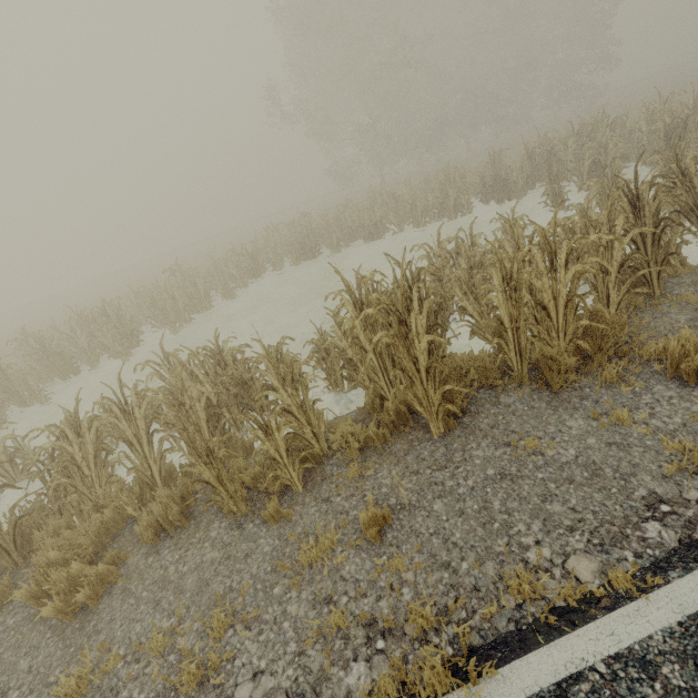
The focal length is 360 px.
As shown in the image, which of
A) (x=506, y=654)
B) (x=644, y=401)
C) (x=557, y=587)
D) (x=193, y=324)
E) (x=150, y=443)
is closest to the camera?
(x=506, y=654)

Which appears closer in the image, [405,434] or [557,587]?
[557,587]

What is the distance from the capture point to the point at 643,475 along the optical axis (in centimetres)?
296

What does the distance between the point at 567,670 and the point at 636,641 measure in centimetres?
43

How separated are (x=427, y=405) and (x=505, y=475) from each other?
1.00m

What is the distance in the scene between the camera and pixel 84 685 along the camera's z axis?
2.89m

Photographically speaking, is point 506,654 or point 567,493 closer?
point 506,654

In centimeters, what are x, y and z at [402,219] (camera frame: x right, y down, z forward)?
(255, -619, 1689)

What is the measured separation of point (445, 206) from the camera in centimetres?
1429

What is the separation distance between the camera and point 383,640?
8.31 ft

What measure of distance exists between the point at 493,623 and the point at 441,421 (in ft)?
6.46

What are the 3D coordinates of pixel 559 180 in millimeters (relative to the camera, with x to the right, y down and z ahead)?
(6655, -5321, 11125)

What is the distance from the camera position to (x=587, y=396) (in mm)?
3880

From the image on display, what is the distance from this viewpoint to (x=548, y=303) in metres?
3.99

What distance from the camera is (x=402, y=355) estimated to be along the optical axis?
3.52m

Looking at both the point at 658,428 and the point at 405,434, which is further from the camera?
the point at 405,434

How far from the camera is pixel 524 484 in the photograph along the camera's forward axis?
10.6 ft

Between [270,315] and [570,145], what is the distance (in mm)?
12658

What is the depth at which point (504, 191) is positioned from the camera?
13.7 m

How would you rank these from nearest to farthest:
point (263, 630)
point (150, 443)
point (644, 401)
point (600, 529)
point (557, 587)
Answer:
point (557, 587) < point (600, 529) < point (263, 630) < point (644, 401) < point (150, 443)

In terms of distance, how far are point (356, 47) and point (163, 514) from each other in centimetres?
3274

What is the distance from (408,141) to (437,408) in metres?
32.1
